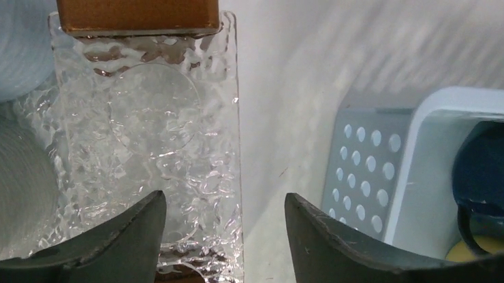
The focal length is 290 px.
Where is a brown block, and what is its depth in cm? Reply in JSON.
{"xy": [92, 17], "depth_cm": 10.7}
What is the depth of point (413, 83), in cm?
21.6
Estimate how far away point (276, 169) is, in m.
0.215
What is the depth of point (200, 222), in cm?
21.4
